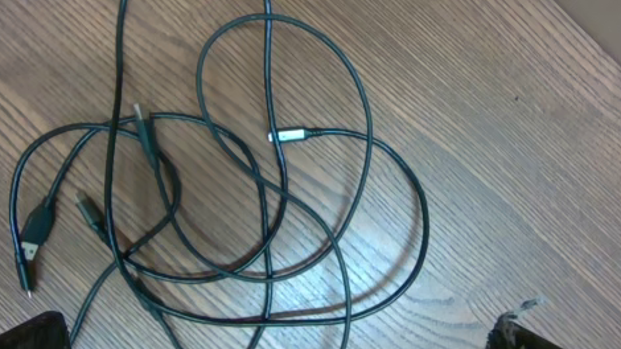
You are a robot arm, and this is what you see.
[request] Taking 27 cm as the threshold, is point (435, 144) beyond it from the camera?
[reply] Yes
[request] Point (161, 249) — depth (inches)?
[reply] Roughly 12.7 in from the viewpoint.
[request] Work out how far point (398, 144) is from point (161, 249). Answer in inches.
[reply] Best guess: 8.2 in.
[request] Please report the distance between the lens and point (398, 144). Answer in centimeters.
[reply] I'd say 36.2 cm.
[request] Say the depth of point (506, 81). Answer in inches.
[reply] 15.0 in.
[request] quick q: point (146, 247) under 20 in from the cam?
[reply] Yes
